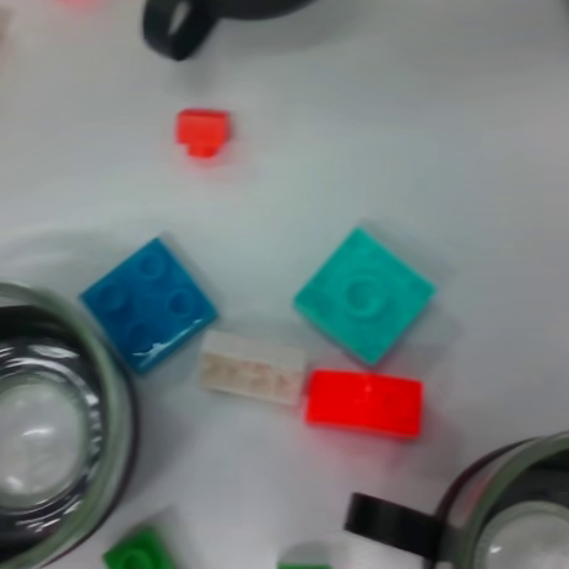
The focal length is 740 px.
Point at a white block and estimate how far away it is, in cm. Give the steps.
Position in the image: (238, 366)
Edge pixels: (201, 357), (304, 379)
Span in pixels = √((304 − 201)² + (379 − 357)²) = 105 px
Actual span ≈ 3.3 cm
Distance from the camera = focal length × actual span / span in pixels = 740 × 3.3 / 105 = 23.3 cm
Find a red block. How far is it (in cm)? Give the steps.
Position in the image: (366, 402)
Edge pixels: (309, 393), (421, 410)
Span in pixels = √((421 − 309)² + (410 − 393)²) = 113 px
Actual span ≈ 3.3 cm
Distance from the camera = focal length × actual span / span in pixels = 740 × 3.3 / 113 = 21.6 cm
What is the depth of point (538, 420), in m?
0.231
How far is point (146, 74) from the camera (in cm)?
26.8
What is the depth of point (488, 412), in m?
0.232
